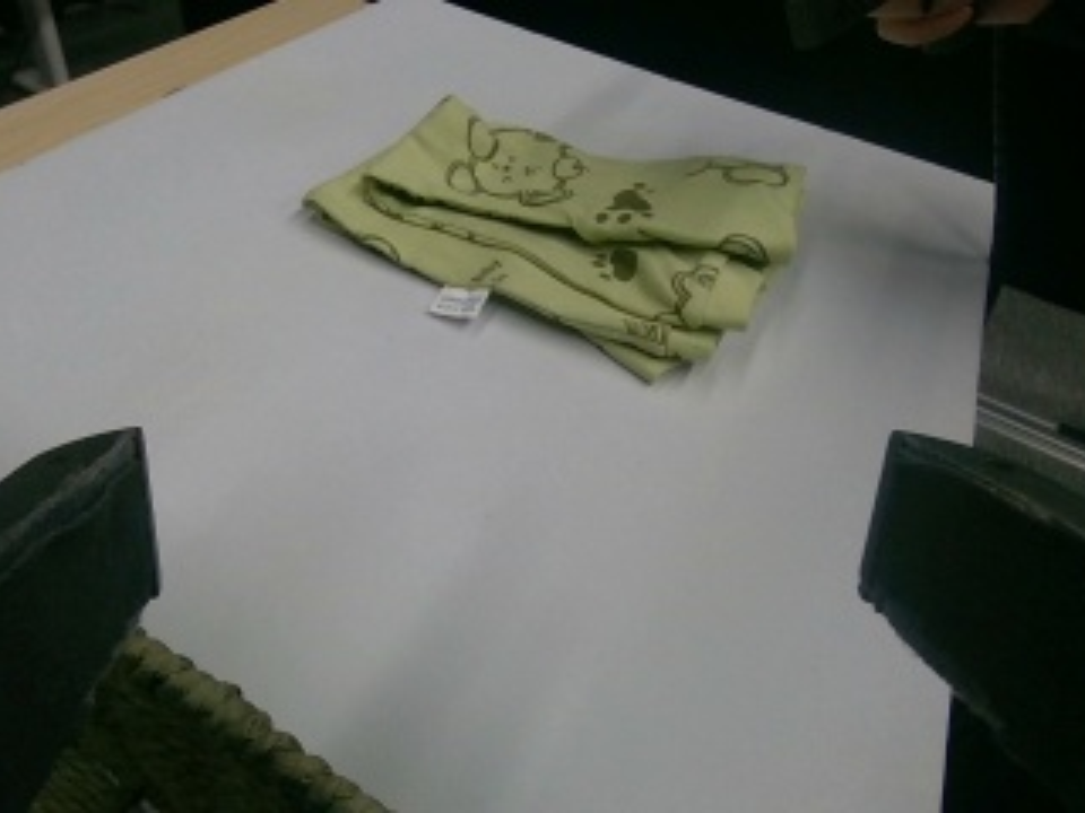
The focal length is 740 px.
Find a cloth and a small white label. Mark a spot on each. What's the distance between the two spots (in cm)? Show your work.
Cloth: pixel (635, 248), depth ≈ 37.7 cm
Small white label: pixel (462, 299), depth ≈ 36.3 cm
Gap in the image plane ≈ 9.3 cm
Depth gap = 37.7 − 36.3 = 1.4 cm
Distance = √(gap in the image plane² + depth gap²) = √(9.3² + 1.4²) = 9.4 cm
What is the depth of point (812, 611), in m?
0.274
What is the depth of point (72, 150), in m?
0.426
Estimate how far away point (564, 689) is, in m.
0.244
